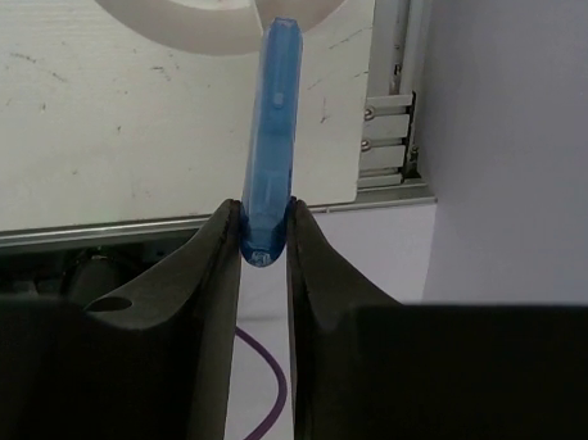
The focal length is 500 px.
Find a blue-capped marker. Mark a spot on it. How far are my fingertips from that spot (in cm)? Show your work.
Where the fingertips would meet: pixel (265, 209), depth ≈ 14.9 cm
Blue-capped marker: pixel (267, 187), depth ≈ 13.4 cm
Ahead = object depth - fingertip depth = 13.4 - 14.9 = -1.5 cm
Right of the fingertips ≈ 0.1 cm
Down from the fingertips ≈ -0.8 cm
Straight-line distance = √(ahead² + right² + down²) = √((-1.5)² + 0.1² + (-0.8)²) = 1.7 cm
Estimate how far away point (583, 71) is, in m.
0.253
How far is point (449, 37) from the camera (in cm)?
36.4
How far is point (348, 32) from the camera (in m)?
0.347
